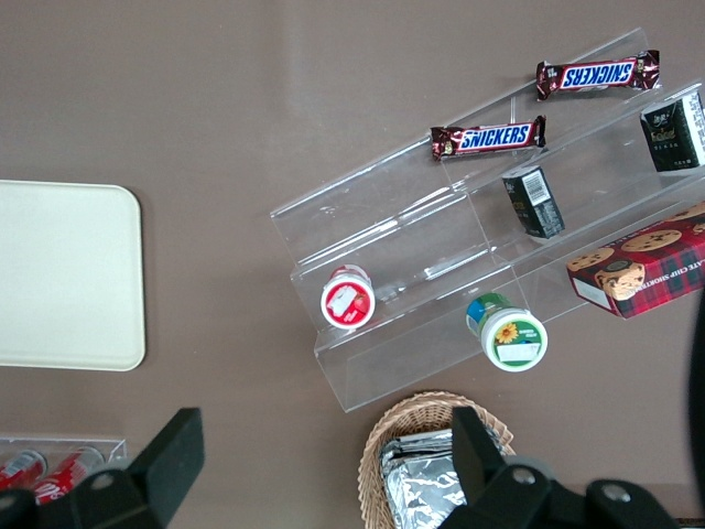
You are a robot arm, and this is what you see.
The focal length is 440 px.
Query: What depth does the camera see the spot at pixel column 485, row 217 at (centimeters)? Digits only.
Result: 57.2
Query: How far is it from the spot at pixel column 485, row 217 over to the spot at pixel column 586, row 131 (centimeters)? Digits only.
Result: 15.8
Query: What's the camera's distance to the spot at pixel column 571, row 364 (centimeters)? Digits only.
Result: 60.0
Query: Could you tell me how far apart the spot at pixel column 433, row 19 and the spot at pixel column 571, row 364 really are (centimeters)? Digits only.
Result: 48.2
Query: Find the real distance, not the image one, between the spot at pixel column 393, row 321 and the spot at pixel column 387, row 187. [centimeters] Digits only.
Result: 17.7
Query: For this image, determine the depth of the spot at pixel column 586, row 131. [centimeters] Digits only.
Result: 54.4
Query: Find the depth of the spot at pixel column 296, row 301. [centimeters] Digits only.
Result: 59.7
